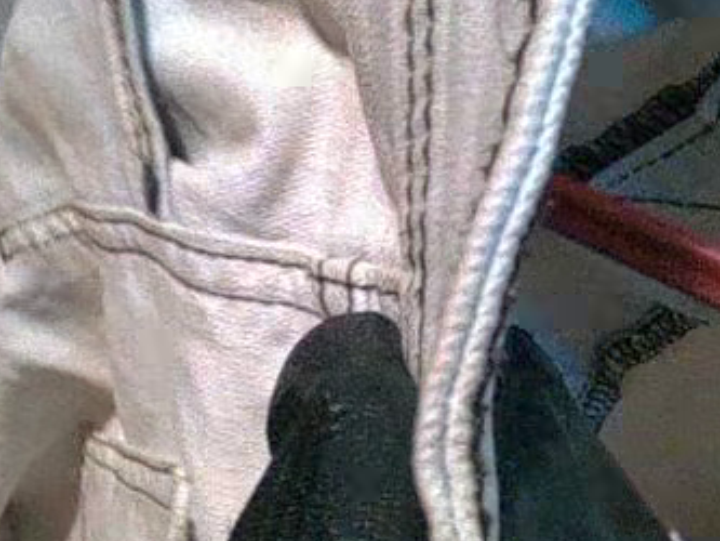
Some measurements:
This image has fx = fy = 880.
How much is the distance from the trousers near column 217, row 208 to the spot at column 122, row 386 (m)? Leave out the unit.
0.045
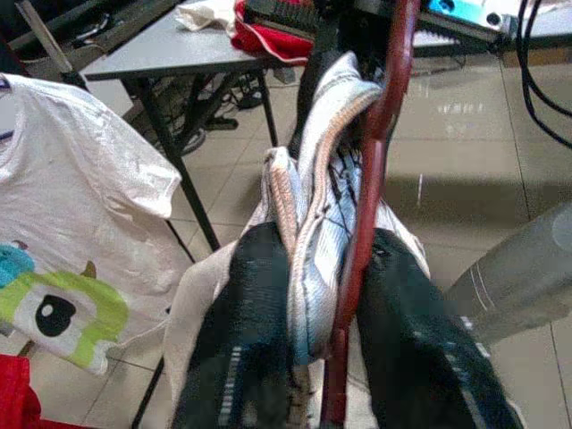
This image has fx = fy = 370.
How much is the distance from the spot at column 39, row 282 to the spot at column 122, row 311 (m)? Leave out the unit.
0.175
